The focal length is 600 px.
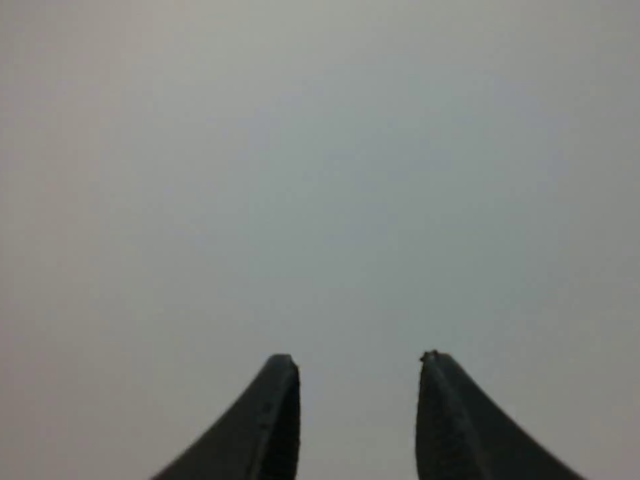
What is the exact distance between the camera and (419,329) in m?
0.480

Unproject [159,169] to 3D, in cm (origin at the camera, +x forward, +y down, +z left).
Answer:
(49.7, -5.7, 13.0)

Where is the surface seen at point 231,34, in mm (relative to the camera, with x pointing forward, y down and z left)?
(483, -163, 70)

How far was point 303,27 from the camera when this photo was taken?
476mm

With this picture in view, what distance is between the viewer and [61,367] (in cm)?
52.3

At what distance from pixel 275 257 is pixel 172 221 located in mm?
90

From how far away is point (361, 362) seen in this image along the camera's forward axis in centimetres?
48.8

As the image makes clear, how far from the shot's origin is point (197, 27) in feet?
1.596

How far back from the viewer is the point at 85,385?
52.1 cm

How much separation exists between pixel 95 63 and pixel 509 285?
375 mm

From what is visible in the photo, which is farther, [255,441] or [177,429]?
[177,429]

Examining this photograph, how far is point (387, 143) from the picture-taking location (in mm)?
472

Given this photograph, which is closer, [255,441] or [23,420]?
[255,441]

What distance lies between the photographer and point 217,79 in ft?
1.595

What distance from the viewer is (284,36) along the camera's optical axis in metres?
0.478

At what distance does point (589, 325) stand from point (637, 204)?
10.0 centimetres

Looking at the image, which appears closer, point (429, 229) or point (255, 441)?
point (255, 441)

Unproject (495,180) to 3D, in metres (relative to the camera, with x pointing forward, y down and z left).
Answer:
(0.463, -0.046, -0.136)

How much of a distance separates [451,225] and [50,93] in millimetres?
342

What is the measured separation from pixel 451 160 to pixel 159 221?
24.1cm

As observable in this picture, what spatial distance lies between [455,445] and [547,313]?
1.353 ft
